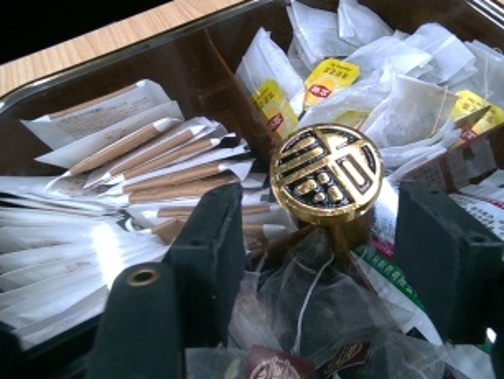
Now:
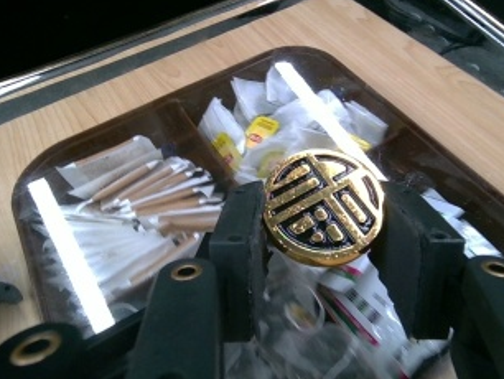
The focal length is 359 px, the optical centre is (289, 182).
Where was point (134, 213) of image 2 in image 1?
[126, 197]
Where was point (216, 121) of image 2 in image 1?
[261, 63]
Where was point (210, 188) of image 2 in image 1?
[245, 166]
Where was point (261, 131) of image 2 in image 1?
[328, 80]
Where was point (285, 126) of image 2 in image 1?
[371, 72]
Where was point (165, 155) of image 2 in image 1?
[187, 113]
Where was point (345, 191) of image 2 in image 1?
moved
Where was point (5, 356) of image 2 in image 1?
on the gripper
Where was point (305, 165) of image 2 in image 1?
moved
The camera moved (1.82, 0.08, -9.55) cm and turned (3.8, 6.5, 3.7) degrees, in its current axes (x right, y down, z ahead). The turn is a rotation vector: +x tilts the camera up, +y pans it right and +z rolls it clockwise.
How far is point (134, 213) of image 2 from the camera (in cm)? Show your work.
Same point in image 1: (126, 197)
Lens distortion: small
Without the rotation = (126, 197) rotated by (-3.8, -6.5, -3.7) degrees = (75, 235)
Shift in x = 75 − 134 = -59 px
Pixels from centre = 75 − 289 = -214 px
Depth = (focal length × move right − pixels from centre × move ahead) / shift = (359 × 1.82 − (-214) × (-9.55)) / (-59) = (653.38 − 2043.7) / (-59) = -1390.32 / (-59) = 23.6 cm
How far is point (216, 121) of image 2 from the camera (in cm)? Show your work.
Same point in image 1: (261, 63)
Lens distortion: small
Without the rotation = (261, 63) rotated by (-3.8, -6.5, -3.7) degrees = (214, 91)
Shift in y = 91 − 121 = -30 px
Pixels from centre = 91 − 182 = -91 px
Depth = (focal length × move down − pixels from centre × move ahead) / shift = (359 × 0.08 − (-91) × (-9.55)) / (-30) = (28.72 − 869.05) / (-30) = -840.33 / (-30) = 28.0 cm
